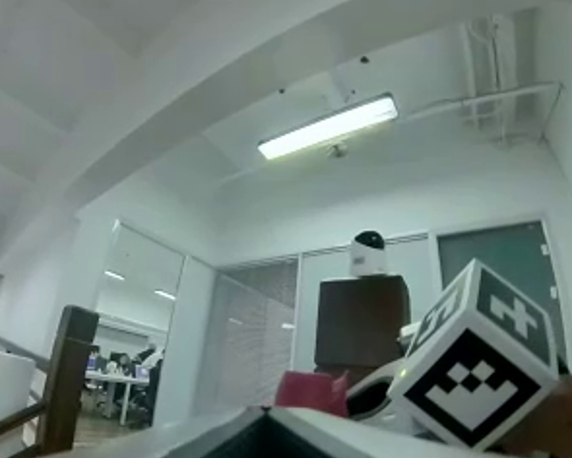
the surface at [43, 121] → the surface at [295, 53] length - 3.3 meters
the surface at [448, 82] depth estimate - 2.3 meters
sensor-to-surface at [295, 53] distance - 0.9 meters
